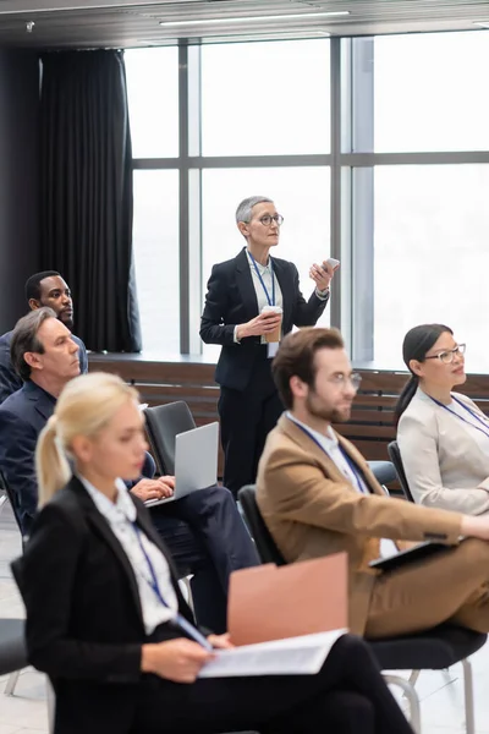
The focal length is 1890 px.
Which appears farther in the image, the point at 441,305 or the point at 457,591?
the point at 441,305

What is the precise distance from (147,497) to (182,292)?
7571 millimetres

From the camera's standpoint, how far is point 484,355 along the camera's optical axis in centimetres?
1247

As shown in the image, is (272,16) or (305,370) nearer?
(305,370)

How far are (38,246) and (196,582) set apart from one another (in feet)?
26.8

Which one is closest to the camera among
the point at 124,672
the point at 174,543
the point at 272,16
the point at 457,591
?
the point at 124,672

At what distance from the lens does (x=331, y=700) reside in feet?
12.1

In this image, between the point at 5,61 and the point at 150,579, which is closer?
the point at 150,579

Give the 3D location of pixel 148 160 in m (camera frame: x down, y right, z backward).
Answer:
(-1.47, -0.68, -13.46)

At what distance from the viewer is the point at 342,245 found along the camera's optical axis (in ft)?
41.9

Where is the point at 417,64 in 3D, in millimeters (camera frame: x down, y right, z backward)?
(-1985, 1135, -12388)

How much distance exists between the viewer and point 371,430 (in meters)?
11.6

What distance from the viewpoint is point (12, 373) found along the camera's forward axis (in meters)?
7.90

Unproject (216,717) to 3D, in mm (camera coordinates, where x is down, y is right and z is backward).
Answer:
(669, -53, -3607)

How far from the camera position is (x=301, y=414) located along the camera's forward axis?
14.8ft

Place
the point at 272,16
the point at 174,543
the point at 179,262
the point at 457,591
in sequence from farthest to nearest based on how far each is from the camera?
the point at 179,262 > the point at 272,16 > the point at 174,543 > the point at 457,591

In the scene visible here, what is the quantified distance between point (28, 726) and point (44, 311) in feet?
4.27

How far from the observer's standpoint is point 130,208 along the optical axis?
44.0 feet

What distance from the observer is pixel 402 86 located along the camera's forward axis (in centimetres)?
1248

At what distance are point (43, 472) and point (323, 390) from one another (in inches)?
39.1

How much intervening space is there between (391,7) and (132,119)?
10.9 feet

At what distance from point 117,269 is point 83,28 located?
6.85 ft

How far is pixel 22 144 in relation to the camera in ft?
43.9
